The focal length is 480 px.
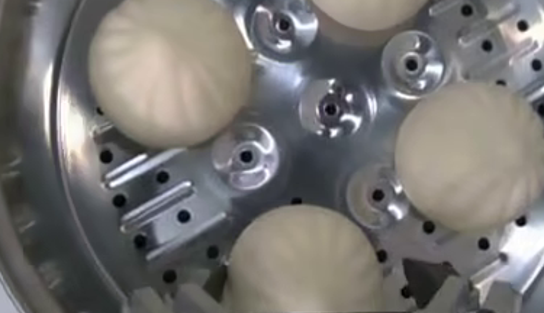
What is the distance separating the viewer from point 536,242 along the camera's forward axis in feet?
0.810

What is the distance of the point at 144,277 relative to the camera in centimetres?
24.0

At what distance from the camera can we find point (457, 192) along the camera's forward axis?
0.697ft

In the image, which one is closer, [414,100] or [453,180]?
[453,180]

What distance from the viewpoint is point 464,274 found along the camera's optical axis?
0.246 m

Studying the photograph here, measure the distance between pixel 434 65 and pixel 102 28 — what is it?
166 millimetres

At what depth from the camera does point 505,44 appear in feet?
0.836

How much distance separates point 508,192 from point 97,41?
0.191 meters

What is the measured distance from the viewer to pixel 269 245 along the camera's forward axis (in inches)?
9.25

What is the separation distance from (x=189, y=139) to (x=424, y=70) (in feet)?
0.424

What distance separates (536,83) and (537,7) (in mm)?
41

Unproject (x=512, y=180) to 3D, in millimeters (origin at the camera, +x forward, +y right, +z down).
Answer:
(203, 106, 11)

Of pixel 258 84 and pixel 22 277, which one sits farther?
pixel 258 84

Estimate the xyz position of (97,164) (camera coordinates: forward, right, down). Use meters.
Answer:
(0.248, -0.087, 0.004)

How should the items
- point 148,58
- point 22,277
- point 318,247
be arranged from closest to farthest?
1. point 22,277
2. point 148,58
3. point 318,247

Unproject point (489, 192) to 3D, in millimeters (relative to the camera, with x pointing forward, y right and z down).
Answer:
(207, 97, 16)

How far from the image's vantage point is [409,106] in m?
0.252

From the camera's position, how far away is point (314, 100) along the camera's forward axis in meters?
0.253

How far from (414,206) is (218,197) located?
10.2cm

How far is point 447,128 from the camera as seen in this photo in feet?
0.706

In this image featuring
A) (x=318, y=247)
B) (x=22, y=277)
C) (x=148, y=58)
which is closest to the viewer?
(x=22, y=277)

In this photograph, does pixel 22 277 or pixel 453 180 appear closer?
pixel 22 277

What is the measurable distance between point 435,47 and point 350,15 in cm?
5.5
